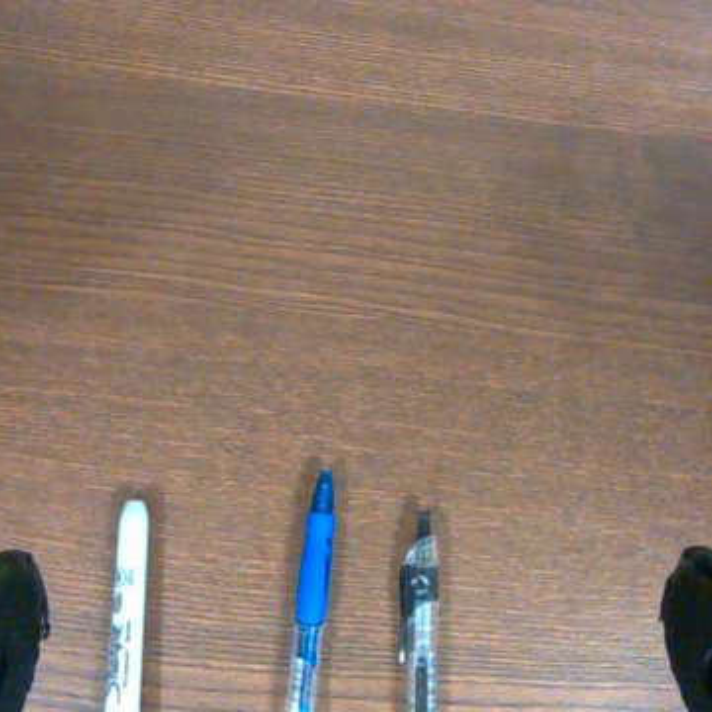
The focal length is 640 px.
Seen from the camera, would moving leftward make the gripper's sideways miss of the white marker located at (133, 525) worse? no
Which side of the blue pen located at (321, 521) needs a block so the white marker located at (133, 525) can't slide sideways into it, left or right, from the camera's view? left
